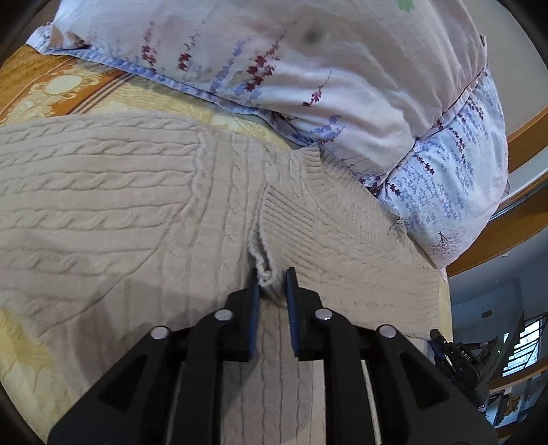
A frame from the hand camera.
1. how far away is the surface at (257,190) from the camera in this shot
A rough figure will do.
about 151 mm
2. how far away is the surface at (251,50) from the camera in this shot
A rough figure will do.
about 121 mm
3. how far away is the surface at (295,387) from the camera in this shot
A rough figure will do.
about 107 mm
4. how far away is the surface at (123,325) from the camera in this shot
A rough figure will do.
about 66 mm
5. how far away is the surface at (391,277) from the camera in this shot
A rough figure will do.
about 226 mm
6. how far away is the surface at (301,70) from the camera in this shot
A rough figure will do.
about 144 mm
7. What's the distance to the surface at (351,341) from the camera position? A rough figure will do.
about 61 mm
8. Estimate the real-world distance between the surface at (257,190) and the surface at (251,50). A rough figure will do.
about 114 mm
